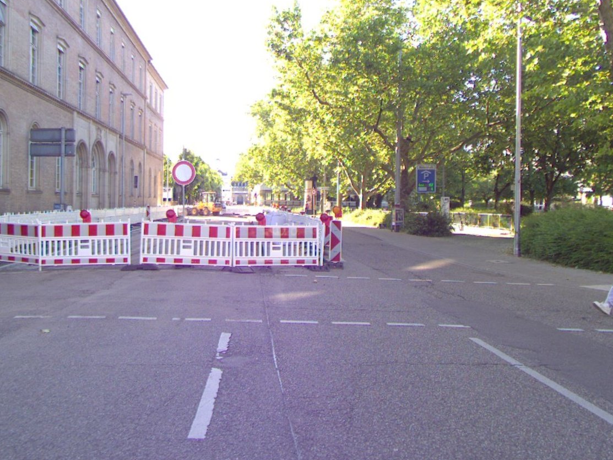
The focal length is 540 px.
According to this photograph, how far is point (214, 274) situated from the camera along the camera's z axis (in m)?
10.8

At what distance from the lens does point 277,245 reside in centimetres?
1839

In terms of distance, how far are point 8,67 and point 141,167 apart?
27.0 meters

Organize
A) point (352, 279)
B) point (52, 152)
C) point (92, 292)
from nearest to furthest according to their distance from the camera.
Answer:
point (92, 292) < point (352, 279) < point (52, 152)

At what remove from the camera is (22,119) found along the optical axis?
20.2 metres

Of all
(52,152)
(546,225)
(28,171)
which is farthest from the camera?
(52,152)

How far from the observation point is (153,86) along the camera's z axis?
172 ft

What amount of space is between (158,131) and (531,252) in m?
46.5

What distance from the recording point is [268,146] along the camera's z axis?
62.9 metres

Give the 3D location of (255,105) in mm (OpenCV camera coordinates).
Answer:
(-7154, -16656, 74675)

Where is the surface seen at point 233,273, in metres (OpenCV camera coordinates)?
(-1.55, 0.88, 11.36)

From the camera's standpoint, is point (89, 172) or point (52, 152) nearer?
point (52, 152)

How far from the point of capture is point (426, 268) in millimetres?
13791

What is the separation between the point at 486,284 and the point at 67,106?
21.9 metres

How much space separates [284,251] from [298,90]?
1819 cm

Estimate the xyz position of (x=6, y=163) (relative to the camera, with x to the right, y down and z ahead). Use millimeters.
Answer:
(-11160, -2364, 18828)

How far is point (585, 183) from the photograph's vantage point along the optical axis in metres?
65.0

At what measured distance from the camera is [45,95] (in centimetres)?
2252

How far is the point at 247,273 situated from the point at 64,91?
19.0 meters

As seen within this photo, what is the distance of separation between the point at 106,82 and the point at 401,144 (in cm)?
1901

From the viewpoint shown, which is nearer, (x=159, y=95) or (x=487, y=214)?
(x=487, y=214)

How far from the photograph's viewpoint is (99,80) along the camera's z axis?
31418 mm
